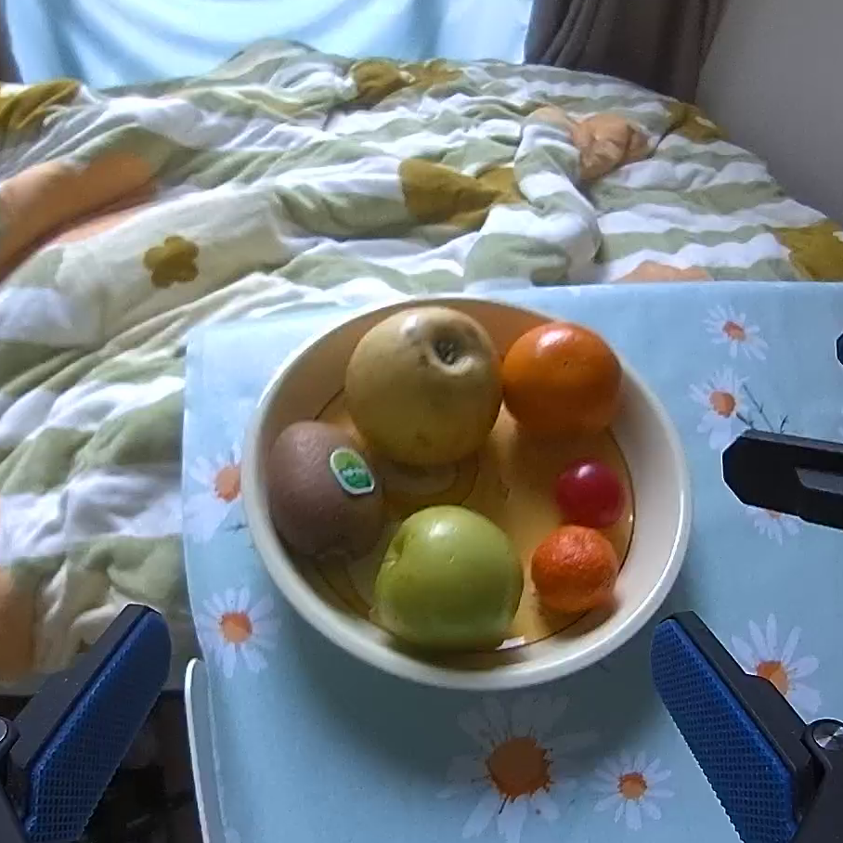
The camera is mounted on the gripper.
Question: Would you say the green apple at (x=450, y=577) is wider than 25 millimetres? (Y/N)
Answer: Y

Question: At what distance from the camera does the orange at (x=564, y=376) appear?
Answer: Looks like 246 millimetres.

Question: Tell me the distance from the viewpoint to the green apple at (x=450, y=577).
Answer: 190 millimetres from the camera.

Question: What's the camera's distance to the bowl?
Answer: Close to 268 millimetres.

